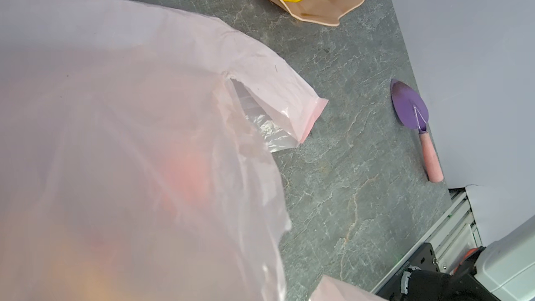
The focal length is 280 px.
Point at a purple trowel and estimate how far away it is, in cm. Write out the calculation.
Position in the image: (409, 104)
Opposite edges: (396, 80), (442, 173)
Span in pixels = sqrt((442 - 396)^2 + (173 - 80)^2) = 104 px
Real span: about 20.1 cm
Distance from the camera = focal length * real span / span in pixels = 280 * 20.1 / 104 = 54.1 cm
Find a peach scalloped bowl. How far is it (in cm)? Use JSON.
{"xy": [320, 9], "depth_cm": 39.7}
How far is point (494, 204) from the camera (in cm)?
61.9
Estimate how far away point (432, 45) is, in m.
0.596
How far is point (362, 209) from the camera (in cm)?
44.5
